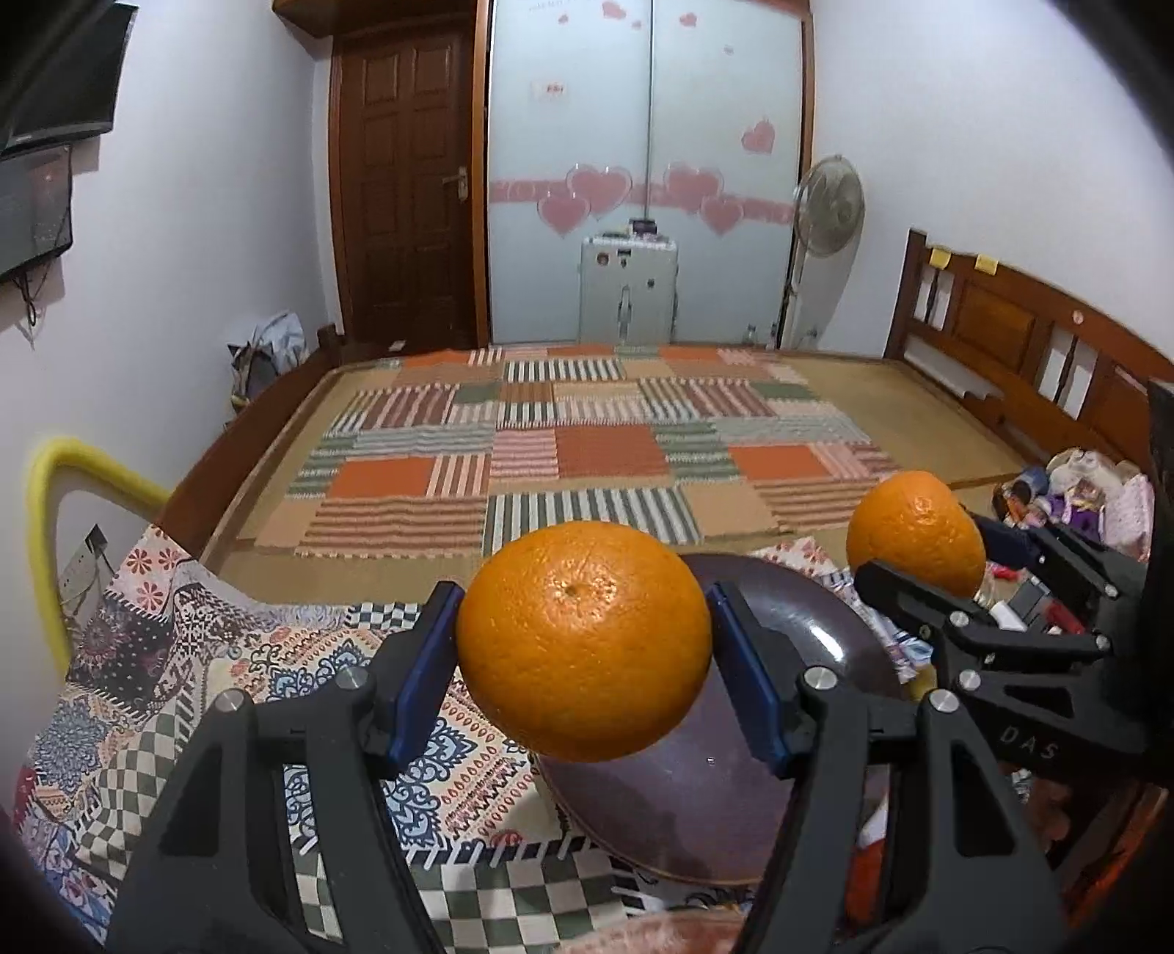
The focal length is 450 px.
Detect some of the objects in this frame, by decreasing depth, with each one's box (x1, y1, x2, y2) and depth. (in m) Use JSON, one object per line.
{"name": "brown wooden door", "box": [332, 23, 475, 352], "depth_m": 1.757}
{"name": "white suitcase", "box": [579, 233, 678, 345], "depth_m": 1.563}
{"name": "electric fan", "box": [781, 155, 865, 348], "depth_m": 1.309}
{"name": "patterned cloth", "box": [250, 346, 896, 560], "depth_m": 0.760}
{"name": "dark purple plate", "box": [538, 554, 903, 886], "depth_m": 0.156}

